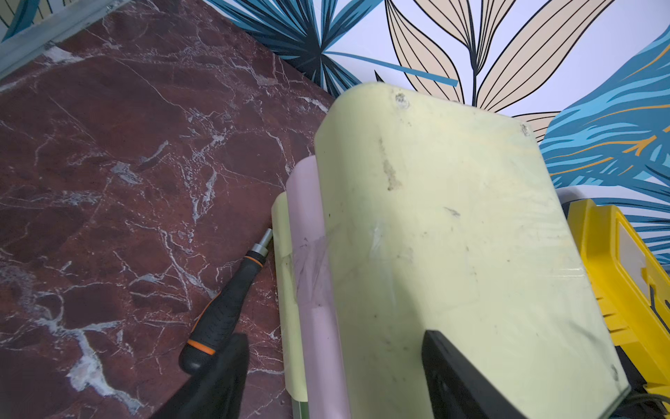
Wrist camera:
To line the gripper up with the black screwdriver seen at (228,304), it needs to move 11.0 centimeters to the left.
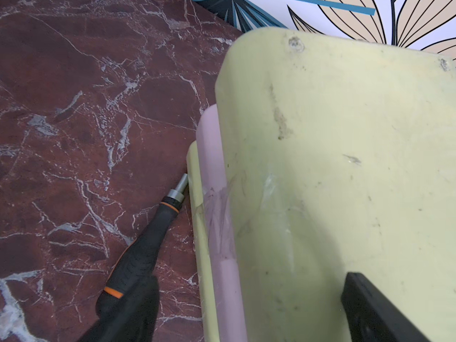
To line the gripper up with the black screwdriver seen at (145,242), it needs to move 11.1 centimeters to the left.
